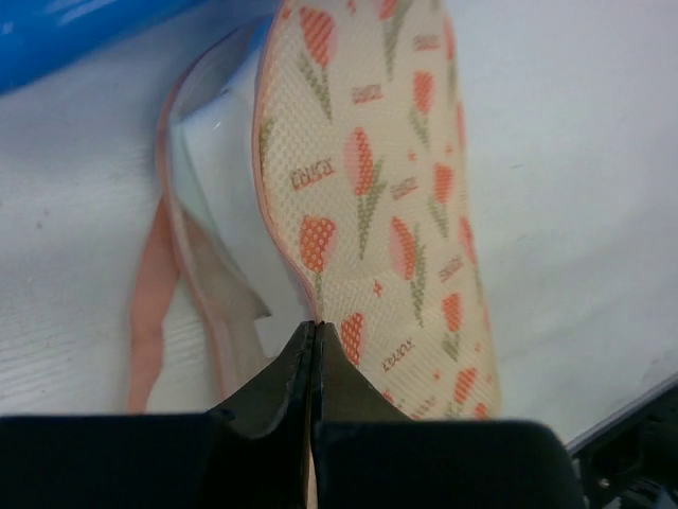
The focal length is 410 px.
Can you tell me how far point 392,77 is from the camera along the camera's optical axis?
0.714 ft

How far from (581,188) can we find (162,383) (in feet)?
1.195

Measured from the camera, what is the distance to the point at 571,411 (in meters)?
0.395

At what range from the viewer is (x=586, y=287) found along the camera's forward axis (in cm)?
38.5

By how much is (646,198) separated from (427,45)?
0.322m

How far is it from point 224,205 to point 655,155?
43.8cm

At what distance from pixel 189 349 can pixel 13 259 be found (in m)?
0.092

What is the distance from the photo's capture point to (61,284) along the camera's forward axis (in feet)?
0.651

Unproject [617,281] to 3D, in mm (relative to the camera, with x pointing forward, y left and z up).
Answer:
(406, -270, -23)

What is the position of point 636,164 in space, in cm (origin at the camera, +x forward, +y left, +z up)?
(40.1, -28.5, 9.1)

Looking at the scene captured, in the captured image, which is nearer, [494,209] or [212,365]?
[212,365]

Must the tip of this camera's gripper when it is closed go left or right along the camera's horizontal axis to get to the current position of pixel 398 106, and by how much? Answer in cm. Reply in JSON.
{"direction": "right", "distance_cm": 3.7}

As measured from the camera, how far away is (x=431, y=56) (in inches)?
9.42

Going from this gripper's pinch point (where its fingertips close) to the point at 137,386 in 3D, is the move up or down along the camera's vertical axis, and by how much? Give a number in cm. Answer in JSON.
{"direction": "down", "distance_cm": 4.4}

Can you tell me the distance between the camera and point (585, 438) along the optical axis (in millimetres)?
409

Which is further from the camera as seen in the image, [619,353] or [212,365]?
[619,353]

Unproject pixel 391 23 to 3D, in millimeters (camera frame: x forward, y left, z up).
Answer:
(211, -23, 120)

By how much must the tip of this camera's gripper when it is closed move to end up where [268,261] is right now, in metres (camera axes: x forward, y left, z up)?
(0.067, 0.032, 0.023)

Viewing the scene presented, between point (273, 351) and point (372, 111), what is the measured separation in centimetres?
14.6

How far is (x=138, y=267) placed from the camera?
0.696 ft

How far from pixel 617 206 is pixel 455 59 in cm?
24.2

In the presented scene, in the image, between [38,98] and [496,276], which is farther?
[496,276]

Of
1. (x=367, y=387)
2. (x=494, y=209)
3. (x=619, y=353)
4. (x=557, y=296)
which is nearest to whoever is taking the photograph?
(x=367, y=387)

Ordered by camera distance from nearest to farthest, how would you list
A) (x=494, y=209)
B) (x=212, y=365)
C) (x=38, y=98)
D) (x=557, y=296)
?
1. (x=38, y=98)
2. (x=212, y=365)
3. (x=494, y=209)
4. (x=557, y=296)

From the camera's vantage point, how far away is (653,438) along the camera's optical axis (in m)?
0.423

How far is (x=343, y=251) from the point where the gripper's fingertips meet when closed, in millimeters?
59

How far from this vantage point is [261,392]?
8.3 centimetres
